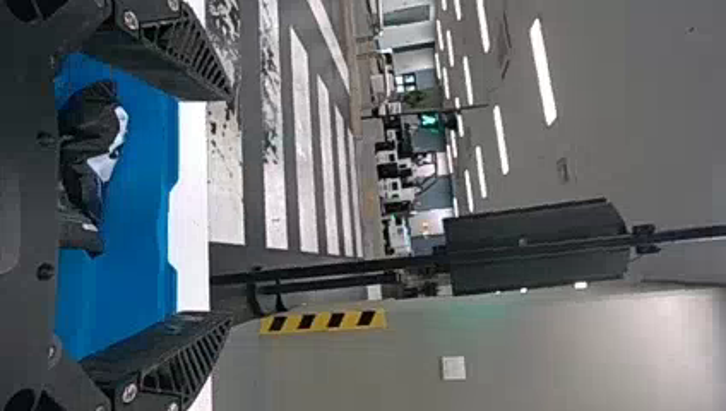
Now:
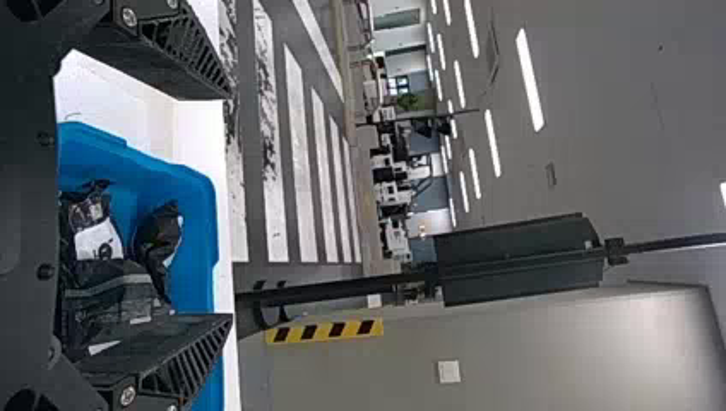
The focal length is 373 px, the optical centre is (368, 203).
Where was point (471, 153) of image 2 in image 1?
[478, 150]
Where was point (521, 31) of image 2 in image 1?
[535, 22]
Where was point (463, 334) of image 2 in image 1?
[469, 329]
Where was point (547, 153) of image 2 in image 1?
[559, 147]
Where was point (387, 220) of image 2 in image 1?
[390, 216]
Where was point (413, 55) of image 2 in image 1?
[421, 53]
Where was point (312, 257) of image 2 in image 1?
[312, 247]
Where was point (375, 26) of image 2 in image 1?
[384, 22]
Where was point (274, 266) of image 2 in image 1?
[273, 253]
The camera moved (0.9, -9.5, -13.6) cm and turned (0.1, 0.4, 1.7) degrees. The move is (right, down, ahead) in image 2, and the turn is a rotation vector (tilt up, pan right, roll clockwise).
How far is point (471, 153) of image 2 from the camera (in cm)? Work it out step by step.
Same point in image 1: (478, 150)
Lens distortion: small
Without the rotation = (478, 150) rotated by (-0.1, -0.4, -1.7) degrees = (474, 148)
Disparity in y = 148 − 153 = -5 px, too small to triangulate
Depth ≈ 726.7 cm
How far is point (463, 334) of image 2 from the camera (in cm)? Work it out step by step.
Same point in image 1: (469, 329)
Lens distortion: small
Without the rotation = (469, 329) rotated by (-0.1, -0.4, -1.7) degrees = (470, 326)
Disparity in y = 326 − 334 = -8 px, too small to triangulate
Depth ≈ 228.0 cm
